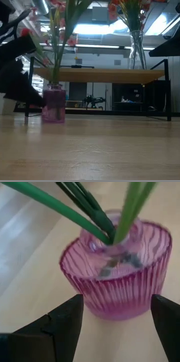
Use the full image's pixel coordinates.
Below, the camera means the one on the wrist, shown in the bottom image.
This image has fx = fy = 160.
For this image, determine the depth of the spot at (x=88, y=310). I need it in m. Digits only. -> 0.149
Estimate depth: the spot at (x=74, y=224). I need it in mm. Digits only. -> 225
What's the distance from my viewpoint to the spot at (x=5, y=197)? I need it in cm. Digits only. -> 32.7
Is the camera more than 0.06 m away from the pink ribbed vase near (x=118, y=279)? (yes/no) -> yes
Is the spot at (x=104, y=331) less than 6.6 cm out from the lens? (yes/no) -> no
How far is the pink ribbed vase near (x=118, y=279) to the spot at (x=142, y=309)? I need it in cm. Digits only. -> 4.8
